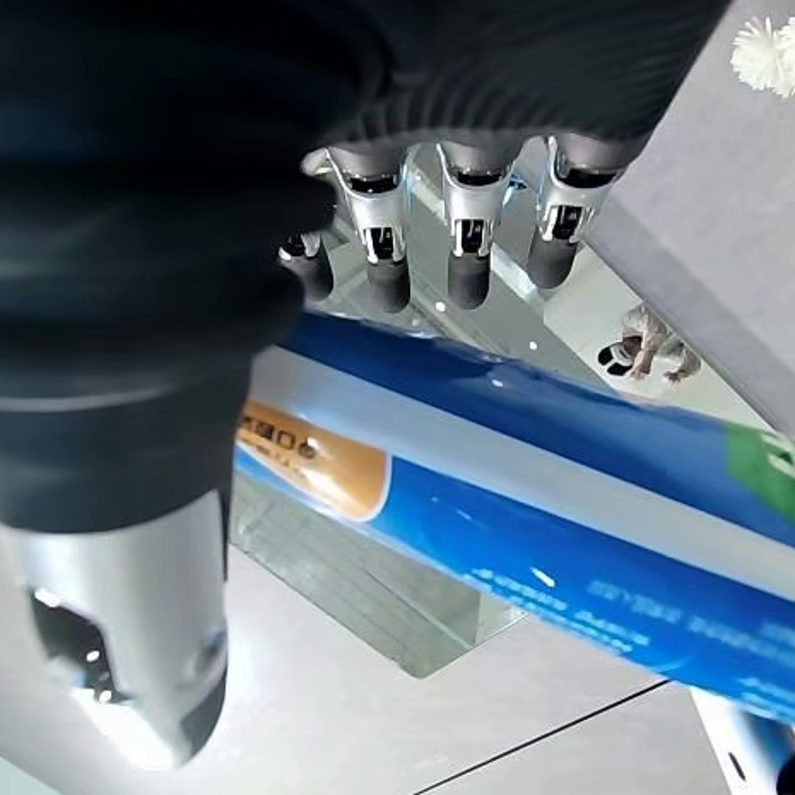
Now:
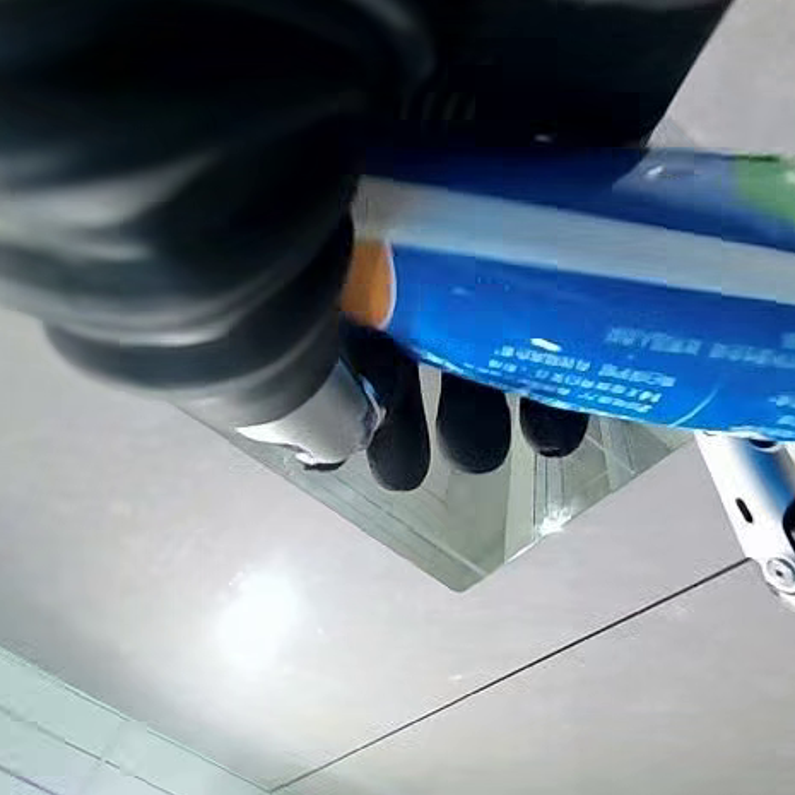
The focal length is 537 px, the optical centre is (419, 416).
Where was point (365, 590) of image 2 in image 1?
[322, 671]
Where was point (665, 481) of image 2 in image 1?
hidden
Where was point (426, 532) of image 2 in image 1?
[388, 613]
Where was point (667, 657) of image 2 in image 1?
[636, 756]
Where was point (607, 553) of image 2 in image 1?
[574, 644]
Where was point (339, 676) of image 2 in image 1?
[291, 761]
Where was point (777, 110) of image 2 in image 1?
[736, 222]
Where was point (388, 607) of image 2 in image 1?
[346, 690]
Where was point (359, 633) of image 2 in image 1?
[315, 716]
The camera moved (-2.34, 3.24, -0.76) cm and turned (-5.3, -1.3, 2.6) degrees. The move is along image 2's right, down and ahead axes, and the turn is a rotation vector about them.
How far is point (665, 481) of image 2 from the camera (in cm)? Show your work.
Match in image 1: hidden, so can't triangulate
Depth by eye: about 58.8 cm
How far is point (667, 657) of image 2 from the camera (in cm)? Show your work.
Match in image 1: (636, 756)
Lens distortion: small
With the camera's turn undone = (636, 756) rotated by (5.3, 1.3, -2.6) degrees = (652, 683)
Disparity in y = 683 - 657 = 26 px
Pixels from centre = 683 - 416 = 267 px
Depth = (focal length * move down - pixels from centre * move ahead) / disparity = (537 * 3.24 - 267 * (-0.76)) / 26 = (1739.88 - (-202.92)) / 26 = 1942.8 / 26 = 74.7 cm
